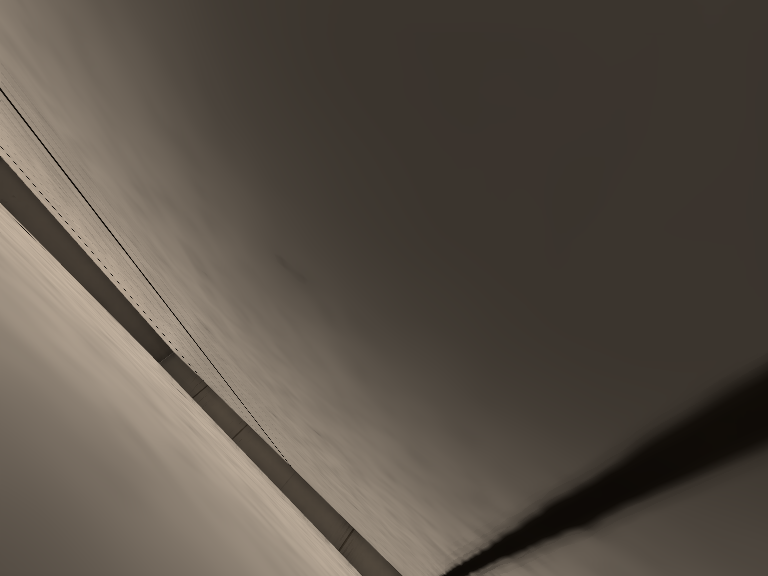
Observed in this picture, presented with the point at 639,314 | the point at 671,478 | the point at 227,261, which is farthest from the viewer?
the point at 227,261

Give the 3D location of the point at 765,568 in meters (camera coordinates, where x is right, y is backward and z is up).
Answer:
(0.101, -0.090, -0.074)

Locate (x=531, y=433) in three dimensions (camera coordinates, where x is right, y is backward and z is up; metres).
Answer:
(0.053, -0.122, -0.052)

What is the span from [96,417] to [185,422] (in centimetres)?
19.2

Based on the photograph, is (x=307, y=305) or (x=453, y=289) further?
(x=307, y=305)

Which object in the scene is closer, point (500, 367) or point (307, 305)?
point (500, 367)

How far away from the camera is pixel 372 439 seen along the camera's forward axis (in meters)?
0.27

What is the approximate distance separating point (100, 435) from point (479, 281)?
88 millimetres

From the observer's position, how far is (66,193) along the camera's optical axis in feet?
1.78

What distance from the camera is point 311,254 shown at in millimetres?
144

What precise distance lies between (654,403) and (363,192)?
91 millimetres

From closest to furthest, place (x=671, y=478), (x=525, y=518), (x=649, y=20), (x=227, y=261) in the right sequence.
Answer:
(x=649, y=20) < (x=671, y=478) < (x=525, y=518) < (x=227, y=261)

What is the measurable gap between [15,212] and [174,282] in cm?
109.7

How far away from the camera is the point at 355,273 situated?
0.13 m

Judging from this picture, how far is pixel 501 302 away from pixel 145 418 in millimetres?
121

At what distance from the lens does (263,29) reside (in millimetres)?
86

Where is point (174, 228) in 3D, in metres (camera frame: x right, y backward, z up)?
(-0.158, -0.258, 0.045)

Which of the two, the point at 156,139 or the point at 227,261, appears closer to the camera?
the point at 156,139

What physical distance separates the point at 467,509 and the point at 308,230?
0.686 feet

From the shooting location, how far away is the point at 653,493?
100 mm

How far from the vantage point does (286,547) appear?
0.486 ft

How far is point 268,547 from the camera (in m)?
0.11

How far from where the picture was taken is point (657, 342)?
71mm
